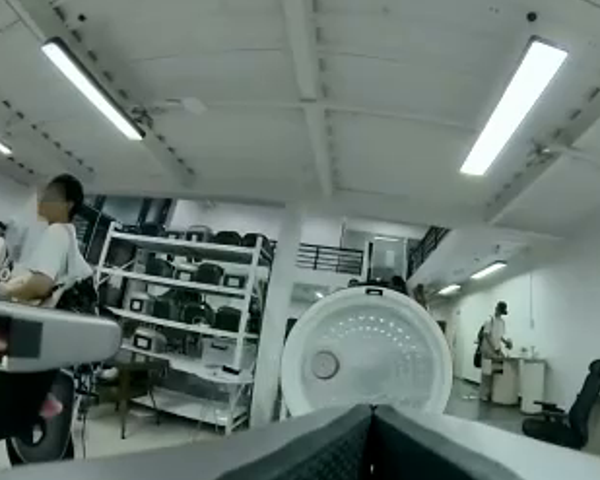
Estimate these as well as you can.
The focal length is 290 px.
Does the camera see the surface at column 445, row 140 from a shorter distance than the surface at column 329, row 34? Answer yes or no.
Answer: No
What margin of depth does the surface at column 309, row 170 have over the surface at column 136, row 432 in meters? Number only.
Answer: 1.07
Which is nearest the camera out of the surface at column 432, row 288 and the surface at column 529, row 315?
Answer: surface at column 529, row 315
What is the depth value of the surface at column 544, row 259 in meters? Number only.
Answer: 3.33
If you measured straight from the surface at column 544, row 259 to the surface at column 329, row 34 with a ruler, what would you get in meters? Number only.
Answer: 4.11
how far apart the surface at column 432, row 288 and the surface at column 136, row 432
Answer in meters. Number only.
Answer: 5.01
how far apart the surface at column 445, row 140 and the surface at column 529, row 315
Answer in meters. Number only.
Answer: 3.21
